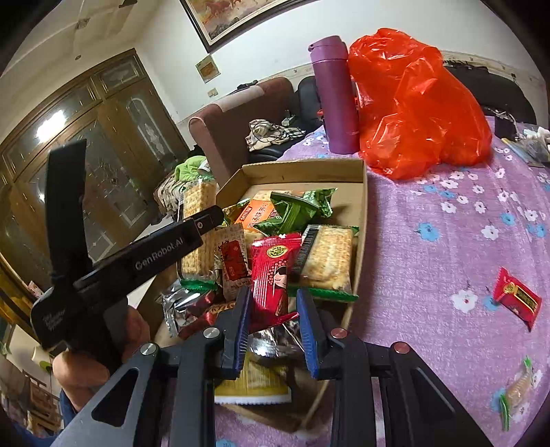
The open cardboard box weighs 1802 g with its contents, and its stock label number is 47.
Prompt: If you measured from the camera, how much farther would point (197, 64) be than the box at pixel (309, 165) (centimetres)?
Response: The gap is 144.4 cm.

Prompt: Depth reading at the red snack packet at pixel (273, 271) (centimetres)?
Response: The camera is 12.3 cm from the red snack packet at pixel (273, 271).

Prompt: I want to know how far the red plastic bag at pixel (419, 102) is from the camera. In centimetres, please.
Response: Depth: 18.0 cm.

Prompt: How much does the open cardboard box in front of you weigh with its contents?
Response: 1802 g.

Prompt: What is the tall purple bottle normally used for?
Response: Holding drinks.

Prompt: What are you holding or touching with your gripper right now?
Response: You are holding a small red packet between your gripper's jaws.

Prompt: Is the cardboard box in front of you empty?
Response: No, it isn't empty.

